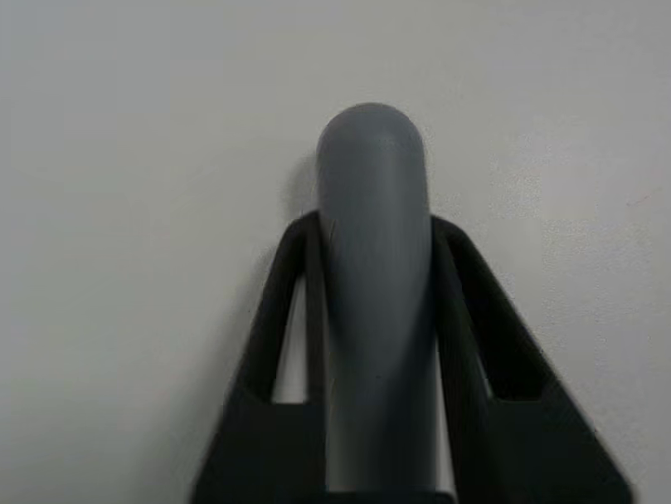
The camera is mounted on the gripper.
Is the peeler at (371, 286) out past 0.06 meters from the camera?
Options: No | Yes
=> Yes
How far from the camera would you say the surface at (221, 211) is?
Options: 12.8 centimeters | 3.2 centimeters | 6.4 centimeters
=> 12.8 centimeters
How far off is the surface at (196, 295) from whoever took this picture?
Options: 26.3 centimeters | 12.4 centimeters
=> 12.4 centimeters
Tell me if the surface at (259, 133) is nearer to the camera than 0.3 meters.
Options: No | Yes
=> Yes
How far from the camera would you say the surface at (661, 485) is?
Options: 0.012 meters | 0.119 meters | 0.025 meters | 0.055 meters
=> 0.119 meters
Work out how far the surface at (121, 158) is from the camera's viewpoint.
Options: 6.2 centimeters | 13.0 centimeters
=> 13.0 centimeters
